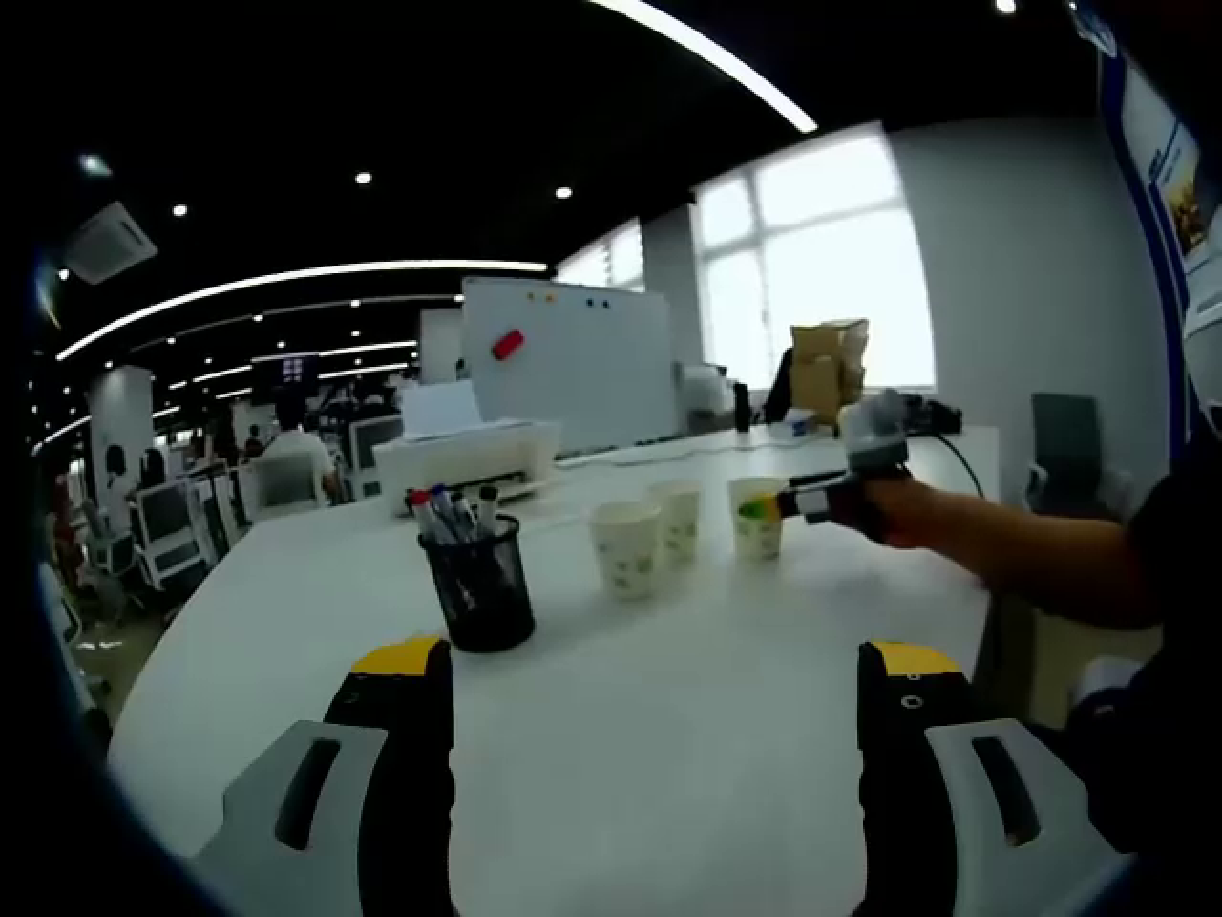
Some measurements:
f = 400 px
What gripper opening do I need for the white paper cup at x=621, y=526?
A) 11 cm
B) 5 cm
B
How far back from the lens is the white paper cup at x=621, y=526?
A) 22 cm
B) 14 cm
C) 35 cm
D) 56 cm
C
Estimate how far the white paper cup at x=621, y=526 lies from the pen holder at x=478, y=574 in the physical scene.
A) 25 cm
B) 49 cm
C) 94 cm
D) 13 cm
D
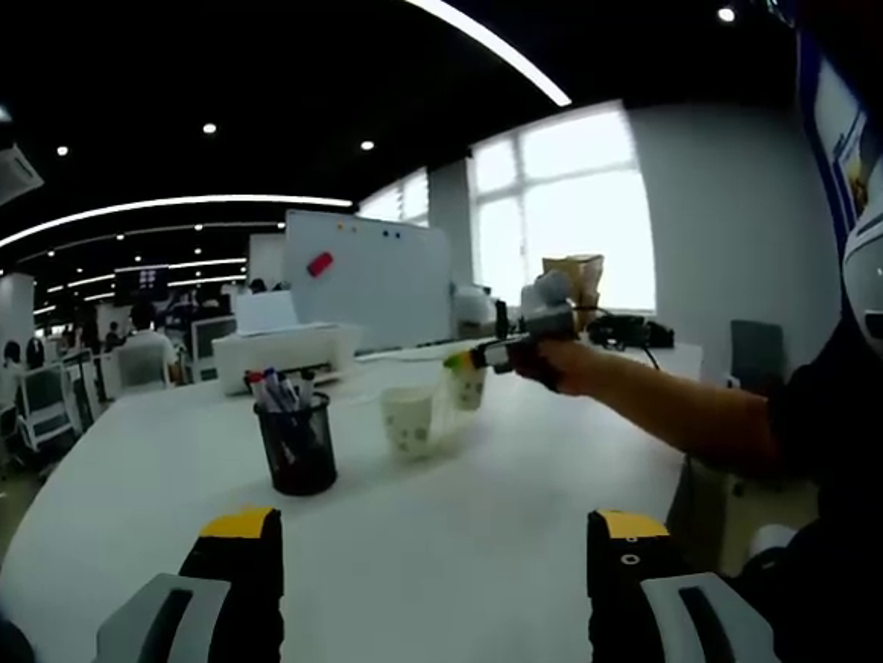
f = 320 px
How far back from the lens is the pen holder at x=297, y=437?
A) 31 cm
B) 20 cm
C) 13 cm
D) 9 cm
A
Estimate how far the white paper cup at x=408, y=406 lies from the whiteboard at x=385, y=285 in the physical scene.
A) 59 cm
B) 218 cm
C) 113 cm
C
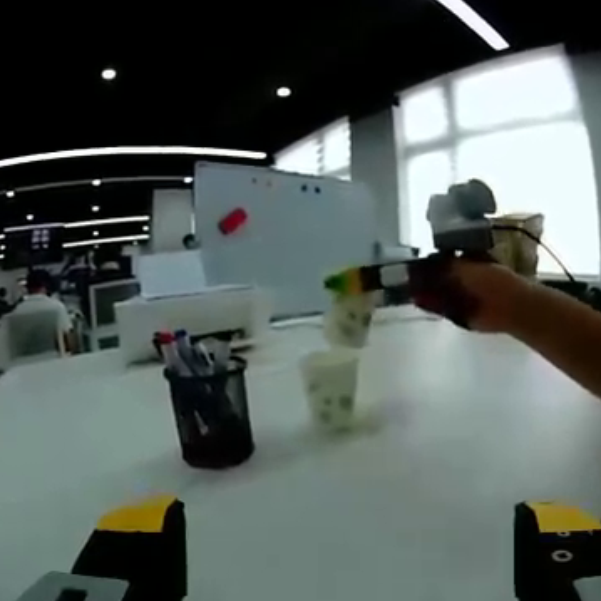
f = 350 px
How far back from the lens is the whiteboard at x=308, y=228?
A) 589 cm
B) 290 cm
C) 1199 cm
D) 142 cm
D
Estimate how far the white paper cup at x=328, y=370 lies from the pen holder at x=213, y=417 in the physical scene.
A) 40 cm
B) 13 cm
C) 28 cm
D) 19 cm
B
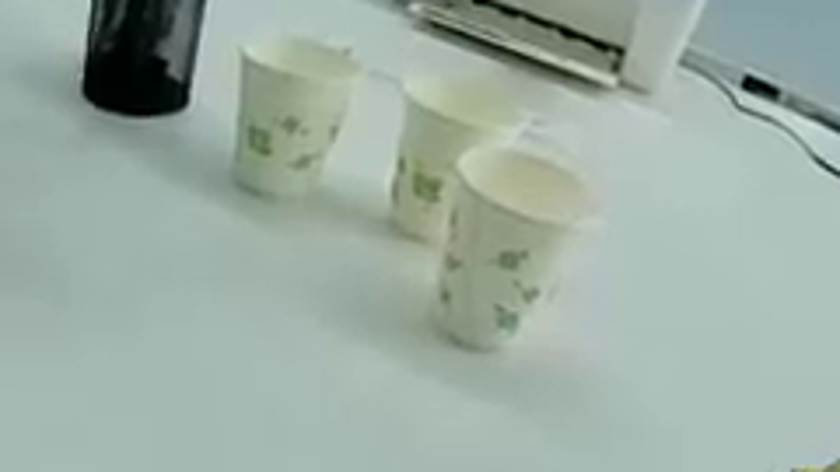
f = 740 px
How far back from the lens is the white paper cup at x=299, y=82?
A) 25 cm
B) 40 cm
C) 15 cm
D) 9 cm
B
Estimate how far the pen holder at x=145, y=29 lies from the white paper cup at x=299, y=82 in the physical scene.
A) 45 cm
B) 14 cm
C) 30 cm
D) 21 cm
B
